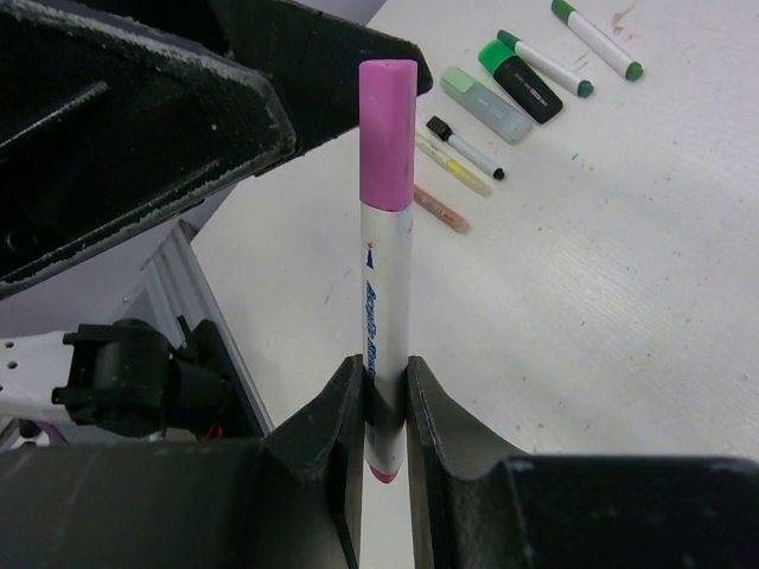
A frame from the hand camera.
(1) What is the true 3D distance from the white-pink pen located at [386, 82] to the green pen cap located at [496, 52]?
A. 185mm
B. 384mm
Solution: B.
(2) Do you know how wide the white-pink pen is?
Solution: 12mm
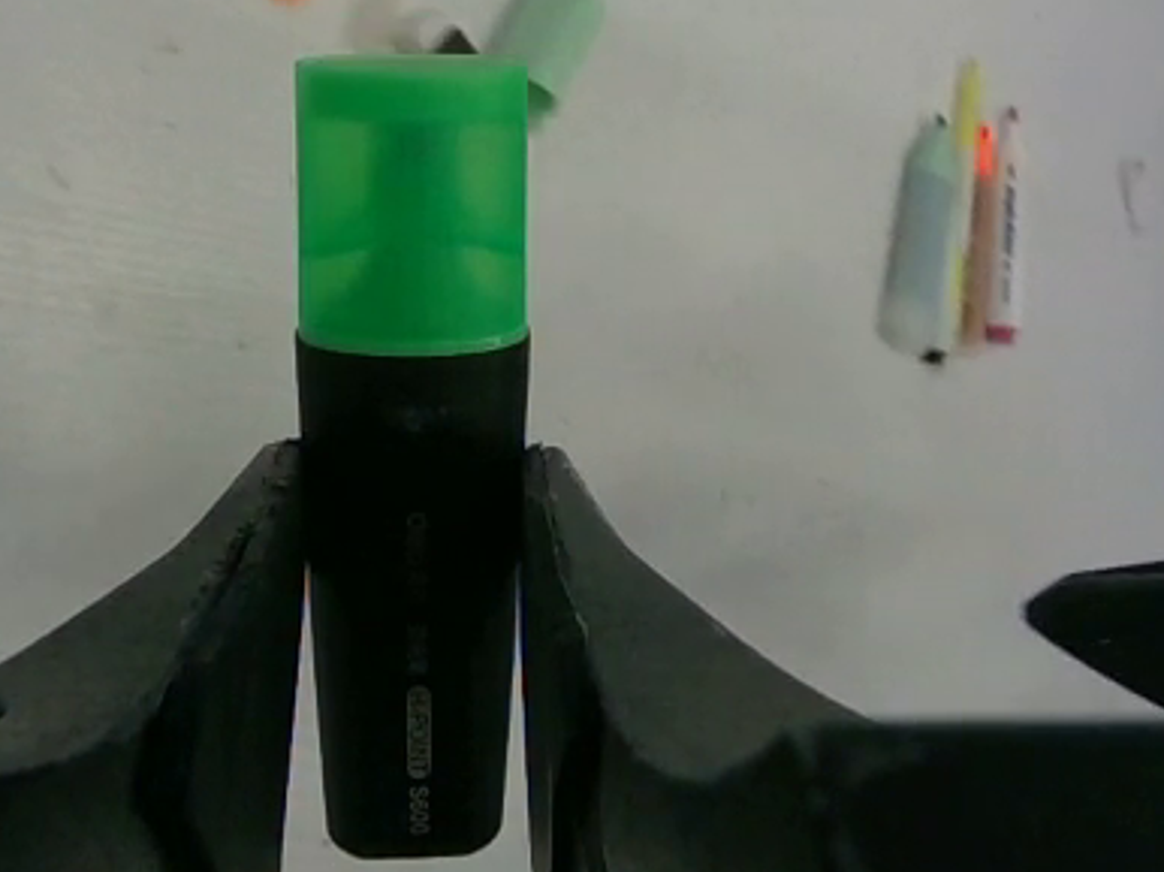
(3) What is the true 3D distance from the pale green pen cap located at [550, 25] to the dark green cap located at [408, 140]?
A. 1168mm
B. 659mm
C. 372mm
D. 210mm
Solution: D.
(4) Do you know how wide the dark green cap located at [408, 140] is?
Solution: 26mm
